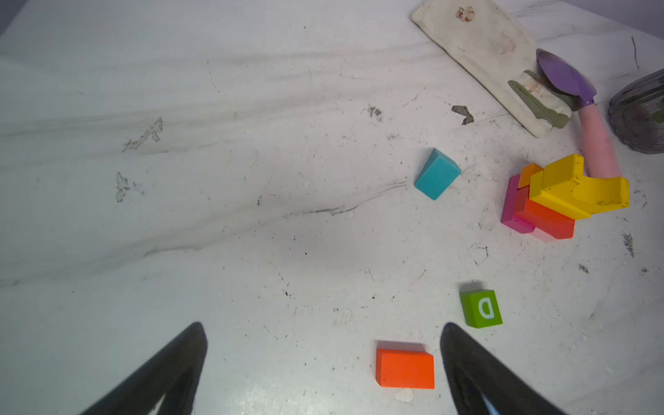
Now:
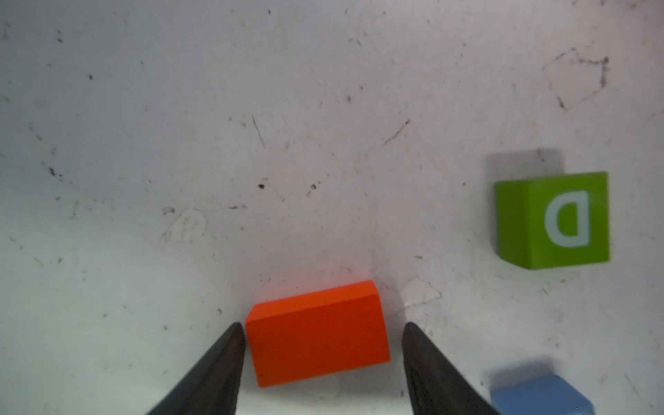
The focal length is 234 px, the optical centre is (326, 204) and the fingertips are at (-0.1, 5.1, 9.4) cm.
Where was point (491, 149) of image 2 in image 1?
[456, 280]
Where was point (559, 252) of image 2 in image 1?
[485, 320]
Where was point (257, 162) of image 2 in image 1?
[371, 287]
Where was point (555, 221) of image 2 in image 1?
[482, 308]
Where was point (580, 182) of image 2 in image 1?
[486, 293]
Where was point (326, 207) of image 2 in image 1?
[399, 305]
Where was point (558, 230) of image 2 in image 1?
[483, 312]
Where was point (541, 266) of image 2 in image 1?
[481, 326]
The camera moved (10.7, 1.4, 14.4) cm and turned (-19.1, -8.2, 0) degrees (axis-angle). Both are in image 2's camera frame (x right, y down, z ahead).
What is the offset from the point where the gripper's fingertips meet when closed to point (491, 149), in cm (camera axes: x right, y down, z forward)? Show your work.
In image 1: (456, 280)
Lens distortion: small, but non-square pixels can throw off triangulation
Depth by eye: about 9.4 cm
Right of the camera: about 6.7 cm
Down from the camera: about -2.0 cm
From the fingertips = (right, down, depth) - fingertips = (6.7, -2.0, 9.4) - (-0.1, 5.1, 9.4) = (6.8, -7.1, 0.0) cm
If I closed now, would that point be between the fingertips? no
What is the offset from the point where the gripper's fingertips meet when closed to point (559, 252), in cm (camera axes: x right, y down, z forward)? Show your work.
In image 1: (485, 320)
Lens distortion: small, but non-square pixels can throw off triangulation
Depth by eye: about 8.1 cm
Right of the camera = (x - centre x) * depth / focal length = (559 - 326) * 8.1 / 234 = 8.1 cm
Down from the camera = (y - centre y) * depth / focal length = (252 - 204) * 8.1 / 234 = 1.7 cm
From the fingertips = (right, down, depth) - fingertips = (8.1, 1.7, 8.1) - (-0.1, 5.1, 9.4) = (8.2, -3.4, -1.3) cm
If I closed now, would that point be between the fingertips? no
